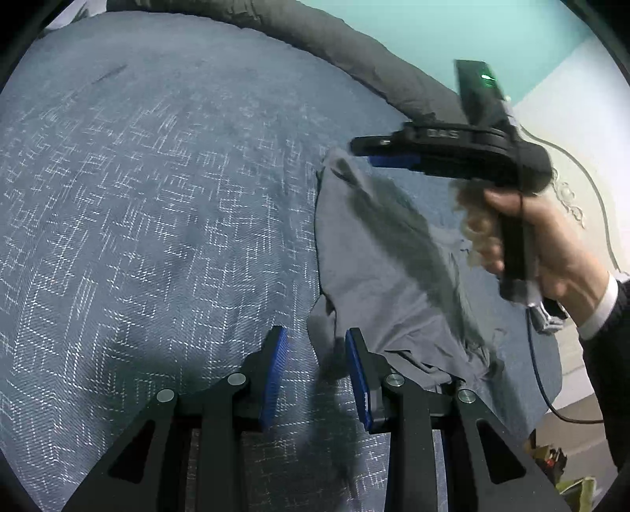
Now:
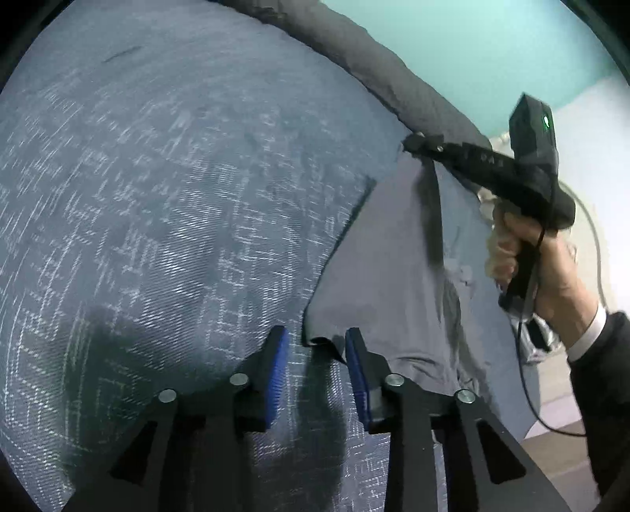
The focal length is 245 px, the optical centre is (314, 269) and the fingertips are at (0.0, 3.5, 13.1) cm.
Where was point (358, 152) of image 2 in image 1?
[340, 132]
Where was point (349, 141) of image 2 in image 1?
[329, 123]
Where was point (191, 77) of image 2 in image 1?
[174, 84]
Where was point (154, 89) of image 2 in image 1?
[142, 98]
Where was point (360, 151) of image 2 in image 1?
[341, 132]
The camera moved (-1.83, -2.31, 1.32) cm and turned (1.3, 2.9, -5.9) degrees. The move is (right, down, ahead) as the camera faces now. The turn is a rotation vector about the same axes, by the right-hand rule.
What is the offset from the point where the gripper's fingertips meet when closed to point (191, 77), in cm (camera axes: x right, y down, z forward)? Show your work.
Match in image 1: (174, 84)
Lens distortion: too large to triangulate
Estimated depth ≈ 15.3 cm
Right of the camera ≈ -11.6 cm
Down from the camera ≈ -18.1 cm
From the fingertips = (right, down, depth) − fingertips = (-11.6, -18.1, 15.3) − (0.0, 3.5, 13.1) = (-11.6, -21.6, 2.2) cm
Between the fingers? no
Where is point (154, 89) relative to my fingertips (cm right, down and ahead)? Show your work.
Match in image 1: (142, 98)
Lens distortion: too large to triangulate
Estimated depth ≈ 12.0 cm
Right of the camera ≈ -12.7 cm
Down from the camera ≈ -14.2 cm
From the fingertips = (right, down, depth) − fingertips = (-12.7, -14.2, 12.0) − (0.0, 3.5, 13.1) = (-12.7, -17.7, -1.1) cm
Between the fingers? no
